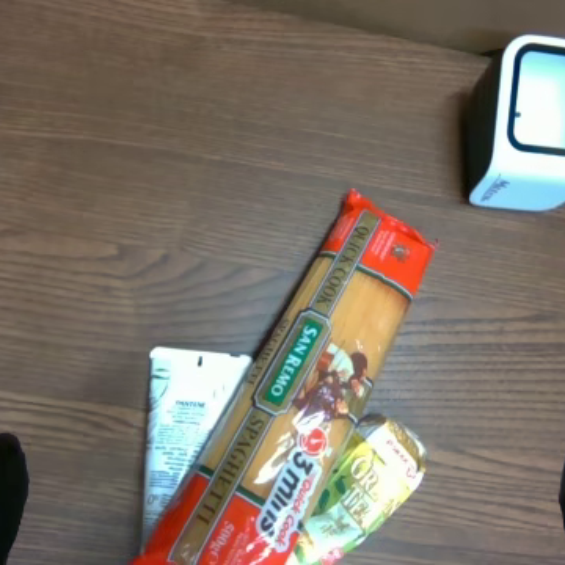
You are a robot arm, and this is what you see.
In the wrist cam view, is the yellow-green packet at (375, 476) up or down from where the gripper points, and by how much (m)?
down 0.194

Would you say the yellow-green packet at (375, 476) is left or right of the gripper?
right

Tell me whether the jaws would still fall short of the yellow-green packet at (375, 476) once pushed 0.3 m along their axis.
Nope.

